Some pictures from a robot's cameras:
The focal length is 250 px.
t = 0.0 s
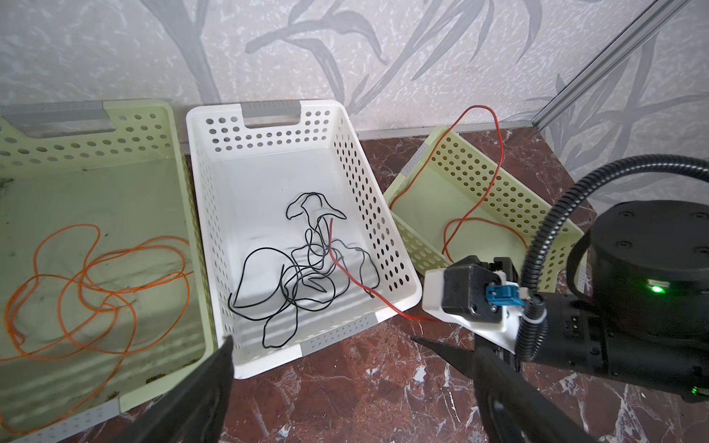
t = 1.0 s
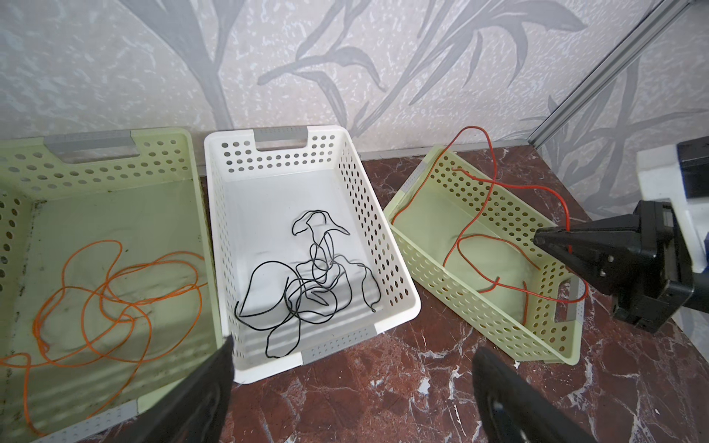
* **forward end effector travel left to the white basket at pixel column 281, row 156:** 348 millimetres.
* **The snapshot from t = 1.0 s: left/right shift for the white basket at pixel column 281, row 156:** Left 112 millimetres.
